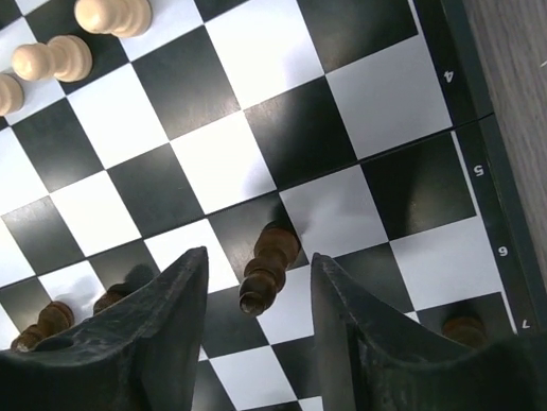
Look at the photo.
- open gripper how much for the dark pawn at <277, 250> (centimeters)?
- 1.4 centimeters
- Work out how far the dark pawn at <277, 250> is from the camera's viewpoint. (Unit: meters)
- 0.166 meters
